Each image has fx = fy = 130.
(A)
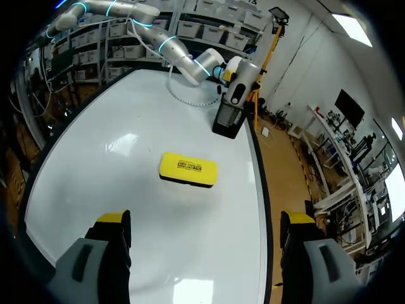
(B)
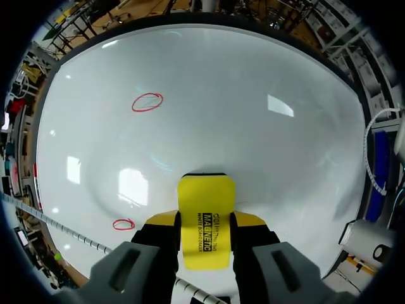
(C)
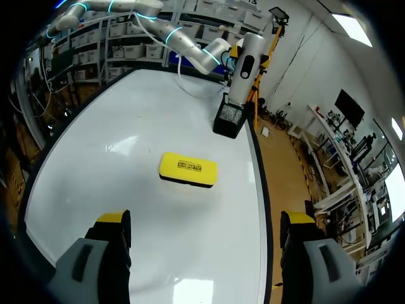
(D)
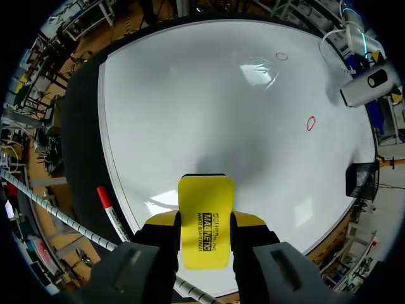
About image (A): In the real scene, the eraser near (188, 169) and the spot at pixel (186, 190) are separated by 43 millimeters, point to point.
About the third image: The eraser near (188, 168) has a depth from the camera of 254 millimeters.
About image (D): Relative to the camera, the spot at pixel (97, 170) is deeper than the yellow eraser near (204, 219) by 72 millimeters.
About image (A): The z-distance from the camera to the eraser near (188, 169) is 255 millimeters.
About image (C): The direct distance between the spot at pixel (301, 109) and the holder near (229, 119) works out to 2991 millimeters.
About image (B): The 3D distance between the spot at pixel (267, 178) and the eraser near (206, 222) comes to 83 millimeters.
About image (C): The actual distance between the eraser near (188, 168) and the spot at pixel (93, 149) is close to 239 millimeters.
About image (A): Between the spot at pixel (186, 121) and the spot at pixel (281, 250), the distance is 1362 millimeters.
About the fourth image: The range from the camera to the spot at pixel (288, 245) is 49 millimeters.
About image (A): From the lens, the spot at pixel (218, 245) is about 193 millimeters away.
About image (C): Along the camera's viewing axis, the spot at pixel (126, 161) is 246 millimeters out.
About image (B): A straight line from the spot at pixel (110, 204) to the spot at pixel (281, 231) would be 229 millimeters long.
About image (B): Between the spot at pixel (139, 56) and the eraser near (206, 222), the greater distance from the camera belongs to the spot at pixel (139, 56).
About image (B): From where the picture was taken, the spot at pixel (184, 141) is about 135 millimeters away.
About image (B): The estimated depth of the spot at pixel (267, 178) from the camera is 137 millimeters.
